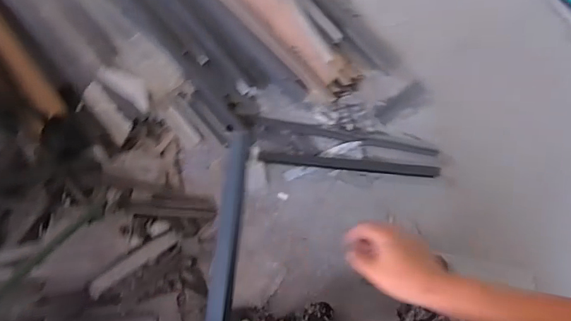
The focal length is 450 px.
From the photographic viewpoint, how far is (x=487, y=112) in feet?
5.191

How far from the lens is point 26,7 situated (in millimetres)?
1550

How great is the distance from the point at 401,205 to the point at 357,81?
41.5 cm

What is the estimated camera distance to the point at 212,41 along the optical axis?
1460mm

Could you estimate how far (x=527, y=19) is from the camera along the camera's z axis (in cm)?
144.1

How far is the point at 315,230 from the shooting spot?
4.665ft

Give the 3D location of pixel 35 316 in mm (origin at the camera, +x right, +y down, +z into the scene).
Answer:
(-770, 481, 1370)

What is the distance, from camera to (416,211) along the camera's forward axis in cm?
138.4

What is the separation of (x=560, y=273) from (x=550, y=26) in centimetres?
82.1

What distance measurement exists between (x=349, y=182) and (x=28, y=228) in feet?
3.458

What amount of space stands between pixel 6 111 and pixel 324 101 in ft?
3.632

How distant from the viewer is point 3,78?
4.941 feet

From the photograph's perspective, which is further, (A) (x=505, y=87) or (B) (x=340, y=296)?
(A) (x=505, y=87)

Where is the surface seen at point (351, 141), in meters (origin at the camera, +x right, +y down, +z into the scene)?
(0.215, -0.061, 1.451)

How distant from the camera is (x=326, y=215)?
142.1 cm

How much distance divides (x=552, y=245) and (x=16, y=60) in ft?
6.335

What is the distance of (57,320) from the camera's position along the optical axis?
54.69 inches

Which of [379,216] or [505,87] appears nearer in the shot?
[379,216]

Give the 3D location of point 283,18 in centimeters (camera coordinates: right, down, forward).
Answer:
(-0.5, -45.2, 141.9)

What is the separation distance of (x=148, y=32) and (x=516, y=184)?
139.0 cm
